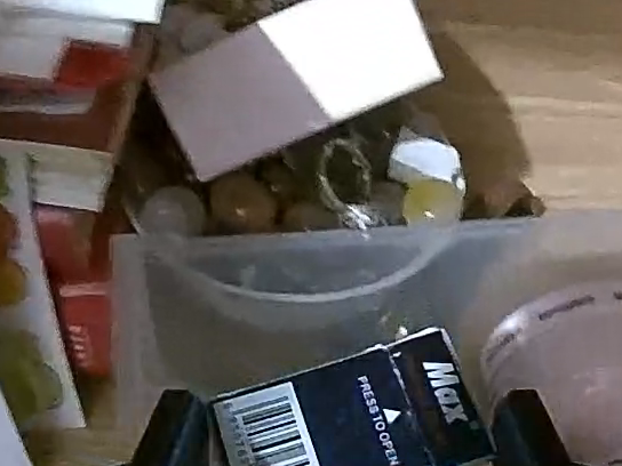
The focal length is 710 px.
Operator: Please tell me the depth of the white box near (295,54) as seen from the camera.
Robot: Approximately 17.6 cm.
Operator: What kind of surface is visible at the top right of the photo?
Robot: A light wooden surface
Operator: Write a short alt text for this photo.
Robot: A dark "Max" box sits between gripper fingers in a translucent bin, next to a clear round container of small items.
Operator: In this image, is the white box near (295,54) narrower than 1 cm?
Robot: No.
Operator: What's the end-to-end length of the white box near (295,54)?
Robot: My estimate is 7.1 cm.
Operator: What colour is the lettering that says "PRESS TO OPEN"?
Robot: The lettering is white.
